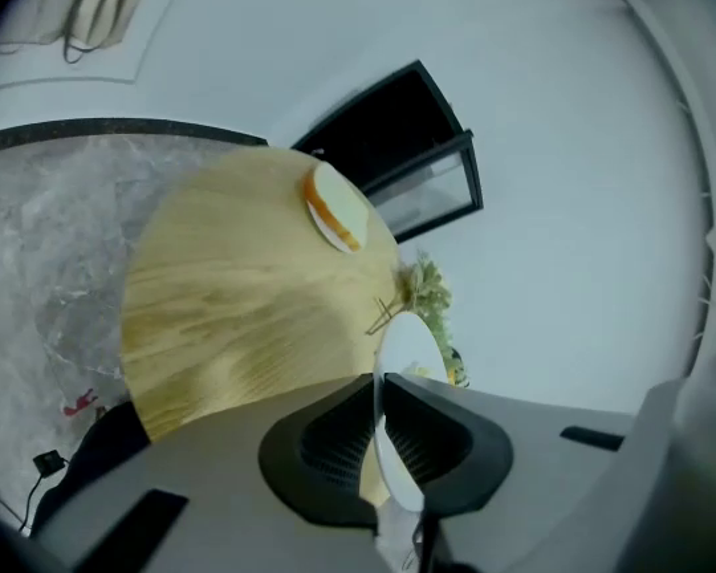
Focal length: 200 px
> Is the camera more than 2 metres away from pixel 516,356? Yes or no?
No.
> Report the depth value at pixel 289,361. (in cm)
19.1 centimetres.
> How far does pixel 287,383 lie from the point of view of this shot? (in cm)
18.0 centimetres.
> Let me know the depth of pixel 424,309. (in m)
0.428 metres.
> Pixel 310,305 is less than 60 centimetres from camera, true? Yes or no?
Yes.
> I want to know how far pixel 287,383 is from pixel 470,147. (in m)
0.750 metres.
